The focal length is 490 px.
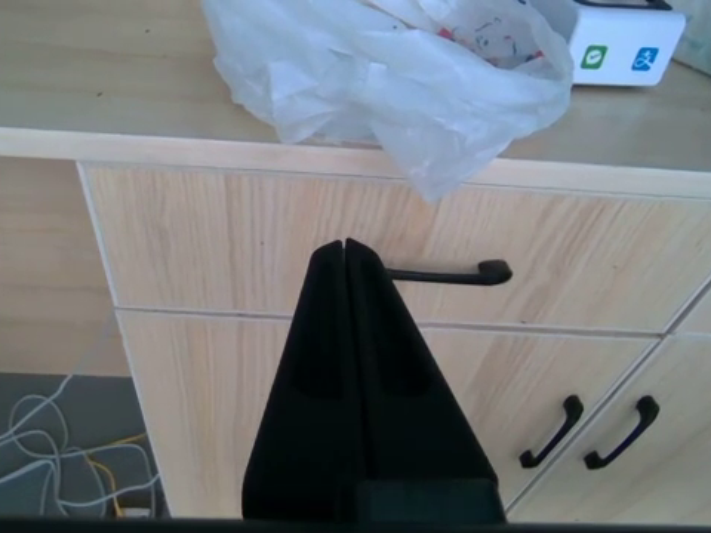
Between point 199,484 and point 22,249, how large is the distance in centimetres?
62.9

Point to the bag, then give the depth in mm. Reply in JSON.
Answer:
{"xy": [399, 67], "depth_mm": 204}

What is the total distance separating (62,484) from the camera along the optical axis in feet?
3.09

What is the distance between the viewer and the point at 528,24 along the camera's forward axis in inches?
12.46

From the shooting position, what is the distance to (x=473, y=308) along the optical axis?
37.0cm

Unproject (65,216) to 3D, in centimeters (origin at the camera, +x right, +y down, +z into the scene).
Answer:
(-52.5, -9.0, 82.7)

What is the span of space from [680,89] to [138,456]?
1.10 meters

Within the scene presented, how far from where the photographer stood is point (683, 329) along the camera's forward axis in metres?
0.41

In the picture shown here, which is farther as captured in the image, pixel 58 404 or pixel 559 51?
pixel 58 404

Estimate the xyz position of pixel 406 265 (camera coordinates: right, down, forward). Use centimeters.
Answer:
(3.6, 0.0, 33.5)

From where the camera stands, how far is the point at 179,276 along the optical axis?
32.2 centimetres

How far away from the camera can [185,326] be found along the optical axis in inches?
14.01

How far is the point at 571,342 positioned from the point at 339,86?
317 mm

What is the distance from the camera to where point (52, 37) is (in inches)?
13.78

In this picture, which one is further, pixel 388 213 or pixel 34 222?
pixel 34 222

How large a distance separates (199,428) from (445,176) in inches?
14.45

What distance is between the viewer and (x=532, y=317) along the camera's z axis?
38.5 centimetres
